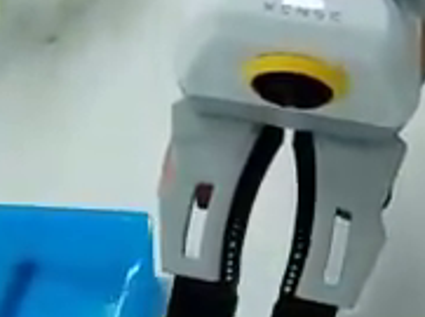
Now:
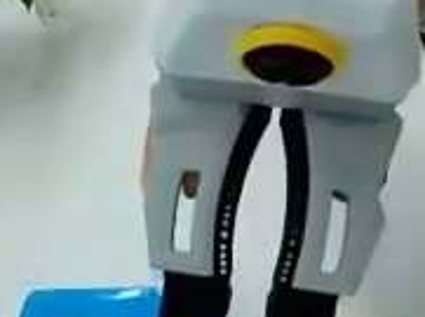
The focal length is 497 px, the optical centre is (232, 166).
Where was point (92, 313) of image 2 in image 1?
[48, 240]
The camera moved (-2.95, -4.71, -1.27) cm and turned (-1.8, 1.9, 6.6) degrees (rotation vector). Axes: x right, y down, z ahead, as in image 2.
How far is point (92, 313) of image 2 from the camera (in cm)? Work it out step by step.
Match in image 1: (48, 240)
Lens distortion: too large to triangulate
Estimated depth: about 31.4 cm
